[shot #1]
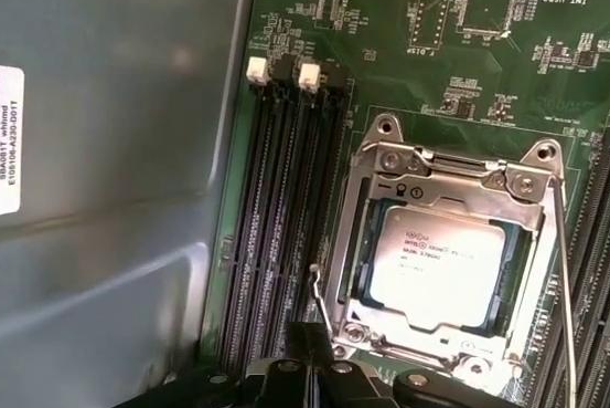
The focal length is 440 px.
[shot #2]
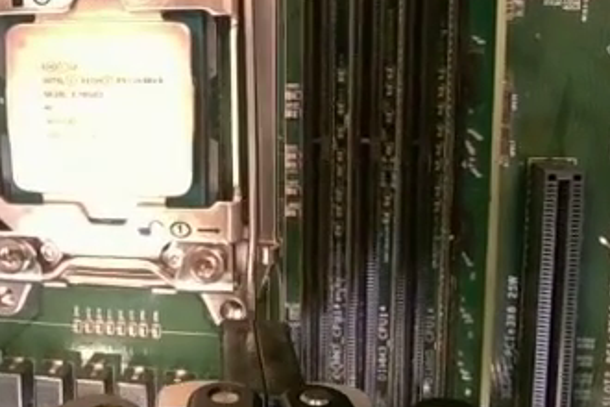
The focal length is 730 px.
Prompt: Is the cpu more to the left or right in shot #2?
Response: left

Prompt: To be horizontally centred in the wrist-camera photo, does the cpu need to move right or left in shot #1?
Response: left

